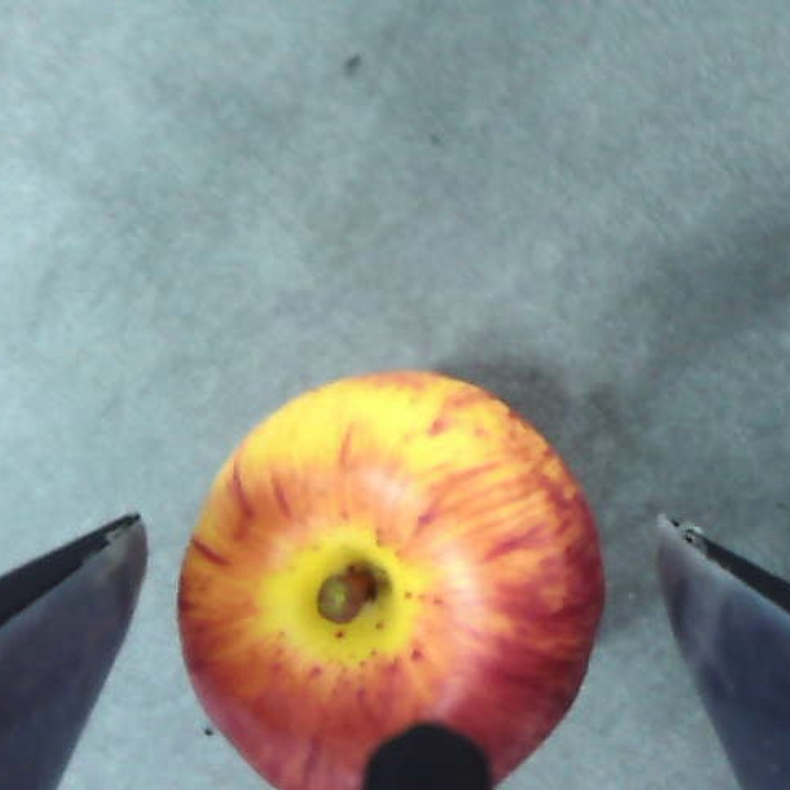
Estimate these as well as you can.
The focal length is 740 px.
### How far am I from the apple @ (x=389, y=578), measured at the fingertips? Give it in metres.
0.027

